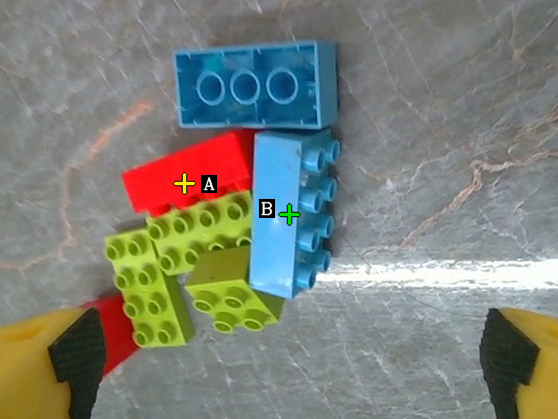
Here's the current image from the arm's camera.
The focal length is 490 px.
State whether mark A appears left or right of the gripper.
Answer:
Left
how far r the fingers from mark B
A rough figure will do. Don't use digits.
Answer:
Nine centimetres
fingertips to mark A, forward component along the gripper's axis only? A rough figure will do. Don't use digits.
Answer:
Ten centimetres
